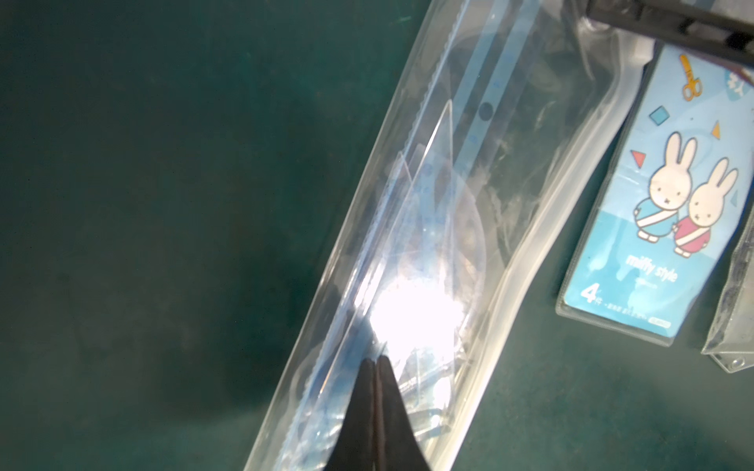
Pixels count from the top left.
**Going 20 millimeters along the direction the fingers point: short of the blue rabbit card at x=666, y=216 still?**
Yes.

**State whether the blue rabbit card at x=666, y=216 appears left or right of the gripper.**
Right.

